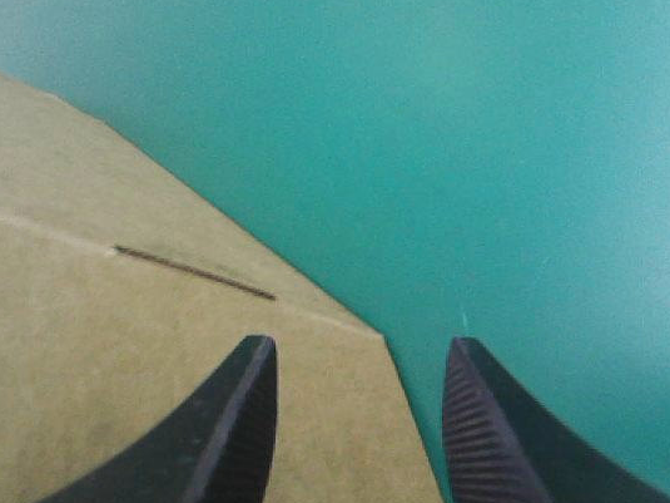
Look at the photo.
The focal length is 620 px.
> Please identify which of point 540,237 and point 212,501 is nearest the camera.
Point 212,501
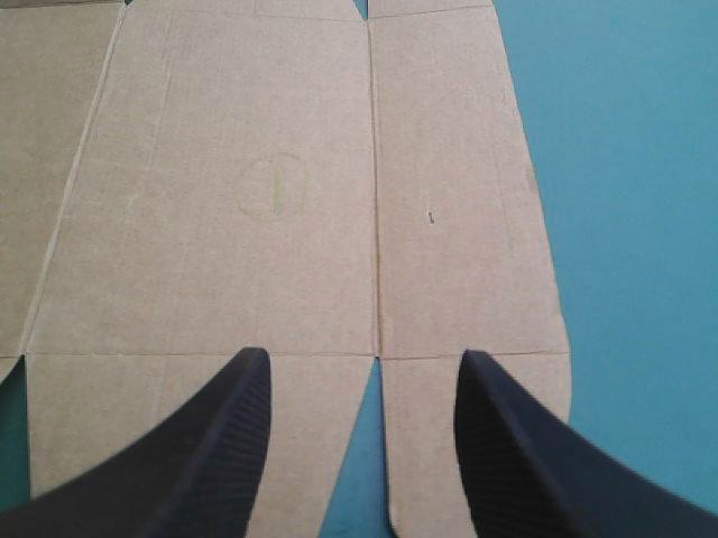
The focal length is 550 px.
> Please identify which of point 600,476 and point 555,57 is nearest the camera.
Point 600,476
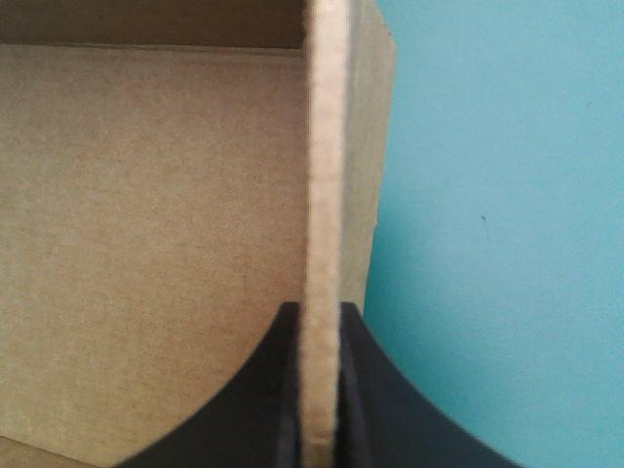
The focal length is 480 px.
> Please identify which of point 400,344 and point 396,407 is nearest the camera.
Point 396,407
